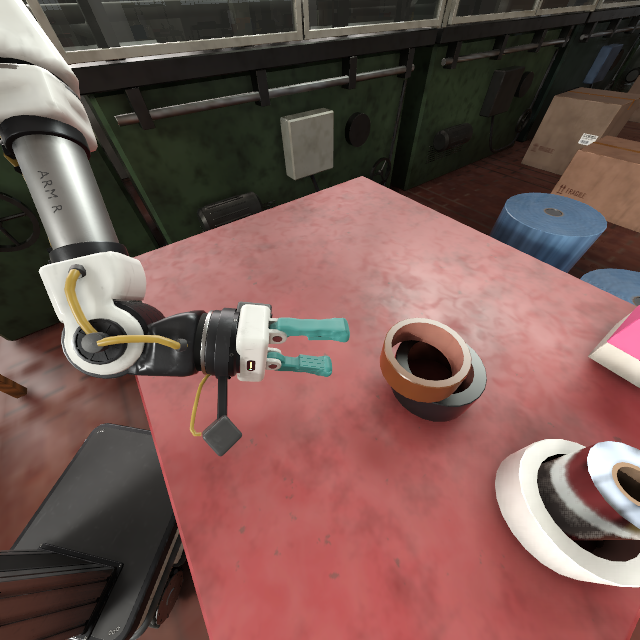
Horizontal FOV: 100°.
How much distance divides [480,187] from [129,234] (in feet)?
9.24

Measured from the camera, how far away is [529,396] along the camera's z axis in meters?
0.34

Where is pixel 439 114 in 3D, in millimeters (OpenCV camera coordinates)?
(943, -1622, 2087)

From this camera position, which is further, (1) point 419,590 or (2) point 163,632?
(2) point 163,632

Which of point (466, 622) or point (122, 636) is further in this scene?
point (122, 636)

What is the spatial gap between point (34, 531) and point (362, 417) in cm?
100.8

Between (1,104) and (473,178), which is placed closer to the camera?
(1,104)

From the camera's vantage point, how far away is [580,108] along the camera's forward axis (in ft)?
7.38

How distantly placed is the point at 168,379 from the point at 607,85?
18.868ft

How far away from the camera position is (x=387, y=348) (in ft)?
0.95

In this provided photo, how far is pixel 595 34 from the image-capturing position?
99.69 inches

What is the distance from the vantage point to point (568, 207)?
1.36 meters

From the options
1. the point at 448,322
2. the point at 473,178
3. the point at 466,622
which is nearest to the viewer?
the point at 466,622

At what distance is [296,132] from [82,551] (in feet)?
6.04

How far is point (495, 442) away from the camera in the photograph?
0.30 metres

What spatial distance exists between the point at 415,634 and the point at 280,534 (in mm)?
132

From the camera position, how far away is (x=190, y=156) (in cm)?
130.3

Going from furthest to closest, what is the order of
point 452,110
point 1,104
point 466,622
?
point 452,110 → point 466,622 → point 1,104

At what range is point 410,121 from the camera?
6.805ft

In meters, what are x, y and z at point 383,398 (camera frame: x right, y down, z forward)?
(0.082, 0.101, 0.342)

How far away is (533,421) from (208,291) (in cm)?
51.9

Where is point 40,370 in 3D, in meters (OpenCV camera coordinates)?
(-1.399, 0.253, 1.324)

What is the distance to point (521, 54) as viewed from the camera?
2210mm
